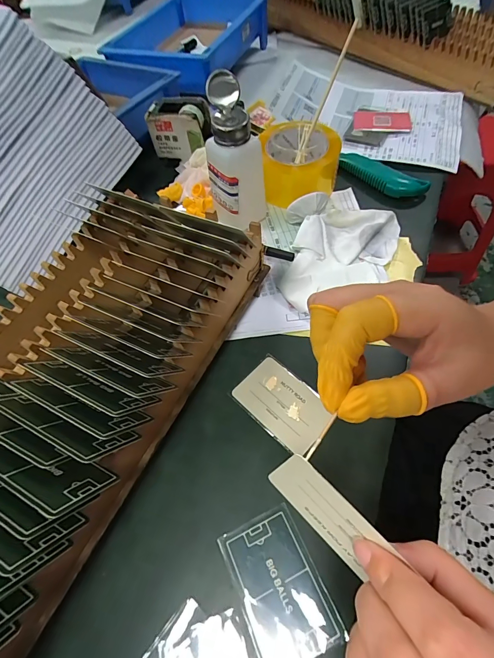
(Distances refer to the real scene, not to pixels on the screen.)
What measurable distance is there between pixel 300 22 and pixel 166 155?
1.384ft

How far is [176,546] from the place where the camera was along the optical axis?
253 mm

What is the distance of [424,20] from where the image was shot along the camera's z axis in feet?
1.71

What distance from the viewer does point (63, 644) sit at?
0.738ft

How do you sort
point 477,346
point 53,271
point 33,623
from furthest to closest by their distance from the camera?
point 53,271, point 33,623, point 477,346

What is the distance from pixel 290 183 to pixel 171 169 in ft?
0.65

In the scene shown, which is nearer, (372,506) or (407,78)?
(372,506)

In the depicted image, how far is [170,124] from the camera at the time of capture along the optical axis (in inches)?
17.72

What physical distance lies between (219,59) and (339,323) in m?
0.66

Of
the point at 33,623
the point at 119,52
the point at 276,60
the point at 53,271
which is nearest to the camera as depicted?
the point at 33,623

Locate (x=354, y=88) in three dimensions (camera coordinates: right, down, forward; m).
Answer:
(0.182, -0.410, 0.566)

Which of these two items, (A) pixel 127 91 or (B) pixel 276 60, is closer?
(A) pixel 127 91

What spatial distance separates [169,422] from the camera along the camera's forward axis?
0.929 feet

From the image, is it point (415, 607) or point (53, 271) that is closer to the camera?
point (415, 607)

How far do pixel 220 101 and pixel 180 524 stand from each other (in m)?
0.39

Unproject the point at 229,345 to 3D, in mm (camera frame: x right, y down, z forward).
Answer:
(-19, 17, 343)

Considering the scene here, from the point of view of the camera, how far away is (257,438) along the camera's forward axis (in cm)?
29.4

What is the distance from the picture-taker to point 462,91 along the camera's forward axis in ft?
1.77

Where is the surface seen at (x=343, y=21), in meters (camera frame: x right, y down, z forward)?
(0.166, -0.530, 0.573)

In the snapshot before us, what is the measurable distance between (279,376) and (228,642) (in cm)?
19.6

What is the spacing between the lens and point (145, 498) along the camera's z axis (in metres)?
0.27

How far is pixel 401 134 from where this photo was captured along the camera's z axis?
49.6 centimetres

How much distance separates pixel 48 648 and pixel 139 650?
0.199 feet
